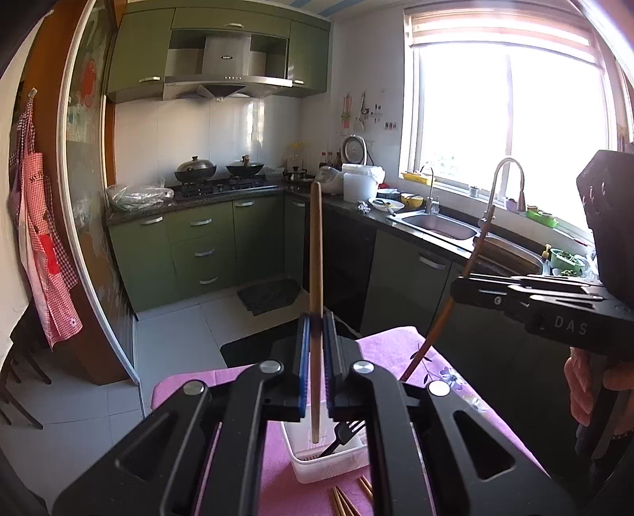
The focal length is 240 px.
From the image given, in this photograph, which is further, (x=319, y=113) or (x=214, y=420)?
(x=319, y=113)

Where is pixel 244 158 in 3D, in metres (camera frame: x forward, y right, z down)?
(1.566, -0.492, -0.714)

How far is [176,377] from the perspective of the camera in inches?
15.12

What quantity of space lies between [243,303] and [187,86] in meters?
1.678

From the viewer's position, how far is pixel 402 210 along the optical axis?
4.209 ft

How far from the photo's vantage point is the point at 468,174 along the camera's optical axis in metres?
1.233

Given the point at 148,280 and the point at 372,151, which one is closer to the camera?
the point at 148,280

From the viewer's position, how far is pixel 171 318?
1545 mm

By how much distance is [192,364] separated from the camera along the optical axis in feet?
3.982

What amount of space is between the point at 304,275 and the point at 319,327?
1679mm

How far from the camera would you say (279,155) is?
2.176 meters

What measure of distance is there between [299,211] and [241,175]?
59.2cm

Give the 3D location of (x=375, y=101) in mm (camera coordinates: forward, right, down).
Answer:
(1498, 454, -1187)

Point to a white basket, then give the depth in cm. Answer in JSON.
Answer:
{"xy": [312, 468], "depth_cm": 17.8}

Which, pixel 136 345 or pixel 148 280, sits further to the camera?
pixel 148 280

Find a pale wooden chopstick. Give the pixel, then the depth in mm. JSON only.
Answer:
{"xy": [316, 246], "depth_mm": 123}

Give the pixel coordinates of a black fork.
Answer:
(343,436)

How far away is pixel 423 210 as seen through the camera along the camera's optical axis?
4.324 feet

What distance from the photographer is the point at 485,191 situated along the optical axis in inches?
45.21

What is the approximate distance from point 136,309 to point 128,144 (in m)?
1.276

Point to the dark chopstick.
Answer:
(436,329)
